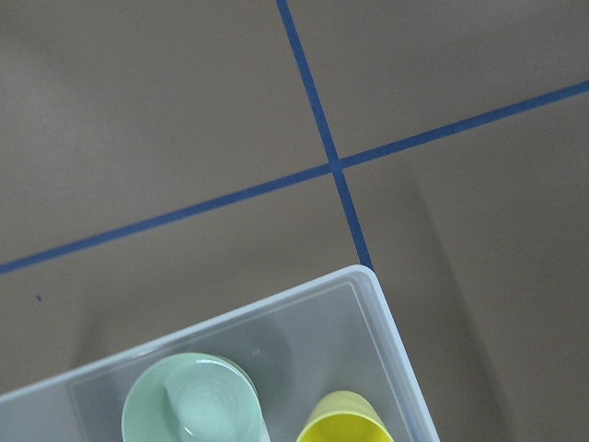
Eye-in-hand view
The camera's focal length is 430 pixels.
**does point (538, 361) exceed 50 centimetres in distance from the camera
A: No
B: Yes**
A

**depth of point (525, 169)
A: 39 centimetres
B: 74 centimetres
C: 142 centimetres**
A

**Please report the distance between the lens and point (377, 110).
A: 27 centimetres
B: 41 centimetres**
B

**How far does point (145, 74) lie from the point of view of this shot?
A: 43 centimetres
B: 93 centimetres**
A

